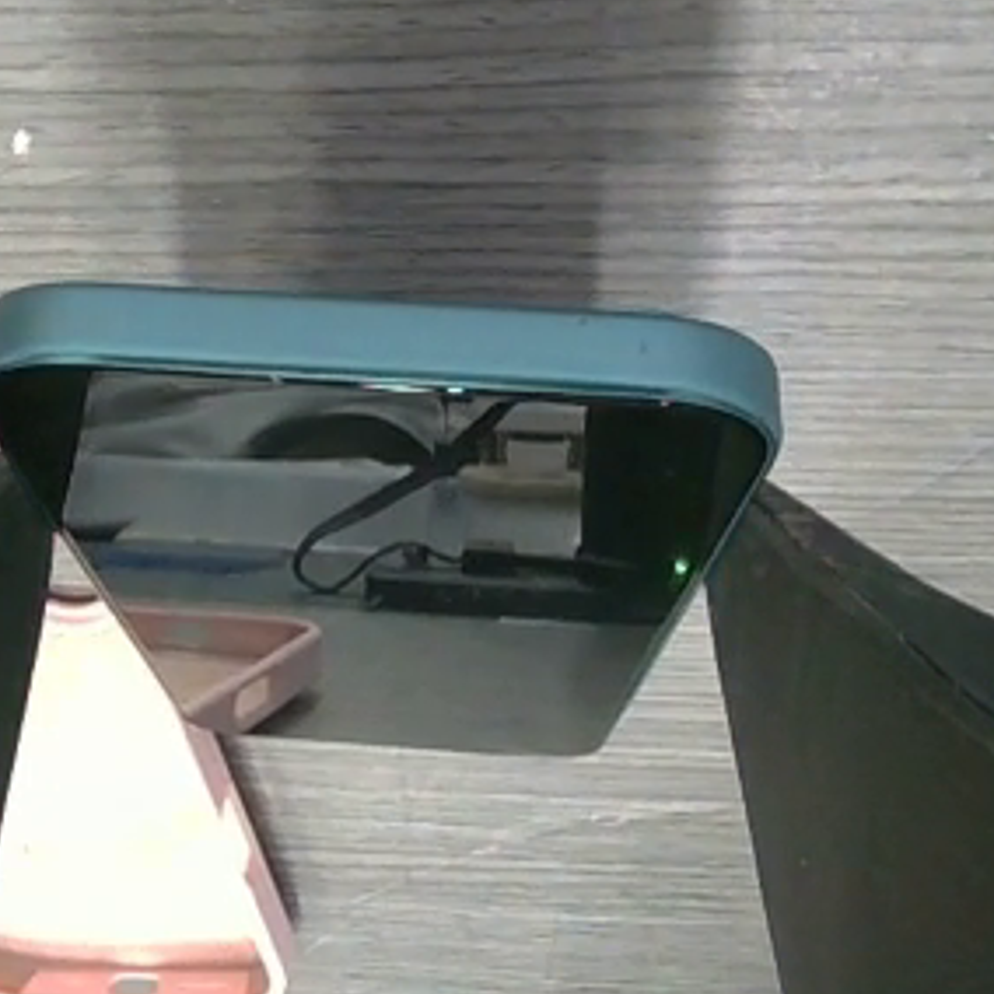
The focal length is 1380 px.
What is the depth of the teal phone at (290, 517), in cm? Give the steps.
Actual span ≈ 6.8 cm
Opposite edges: (43, 504), (721, 541)
Apparent span = √((721 - 43)² + (541 - 504)²) = 679 px
Distance = focal length × actual span / apparent span = 1380 × 6.8 / 679 = 13.8 cm
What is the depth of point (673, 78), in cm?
16.9
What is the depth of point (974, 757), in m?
0.080
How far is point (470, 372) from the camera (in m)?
0.115
